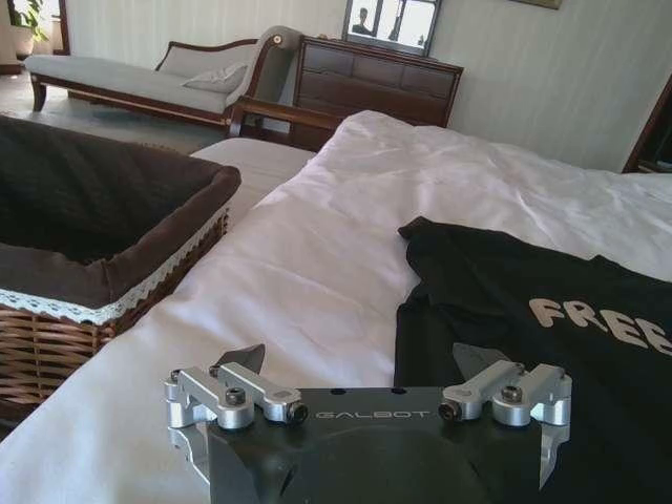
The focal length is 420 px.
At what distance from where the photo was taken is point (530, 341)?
0.374 metres

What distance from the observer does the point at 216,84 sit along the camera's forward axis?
2715 millimetres

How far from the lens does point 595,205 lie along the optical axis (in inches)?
37.20

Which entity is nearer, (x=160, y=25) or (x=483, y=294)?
(x=483, y=294)

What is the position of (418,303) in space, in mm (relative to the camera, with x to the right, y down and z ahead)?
(78, 46, 402)

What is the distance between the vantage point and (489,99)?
3.127 meters

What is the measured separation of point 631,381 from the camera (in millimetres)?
350

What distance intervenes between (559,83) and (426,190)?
293.3 cm

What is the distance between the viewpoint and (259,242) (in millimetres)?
407

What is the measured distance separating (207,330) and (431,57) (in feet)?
10.692

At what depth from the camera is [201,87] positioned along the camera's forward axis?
273.8 centimetres

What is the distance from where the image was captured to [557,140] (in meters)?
3.184

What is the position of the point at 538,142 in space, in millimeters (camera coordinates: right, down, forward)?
(1563, -894, 3211)

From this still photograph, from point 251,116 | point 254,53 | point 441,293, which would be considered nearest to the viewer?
point 441,293

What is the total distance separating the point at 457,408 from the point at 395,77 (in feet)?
9.582

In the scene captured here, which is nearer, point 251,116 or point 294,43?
point 251,116

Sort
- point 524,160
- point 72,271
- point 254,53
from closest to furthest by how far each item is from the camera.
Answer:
point 72,271, point 524,160, point 254,53

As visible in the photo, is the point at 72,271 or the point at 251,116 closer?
the point at 72,271

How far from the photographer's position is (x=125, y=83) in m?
2.726

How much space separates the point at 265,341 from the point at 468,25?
10.860 ft

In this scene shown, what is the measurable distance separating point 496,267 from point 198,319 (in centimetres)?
36.9

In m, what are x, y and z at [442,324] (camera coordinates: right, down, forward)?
(0.095, 0.062, 0.375)

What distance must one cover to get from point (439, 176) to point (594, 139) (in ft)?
9.672
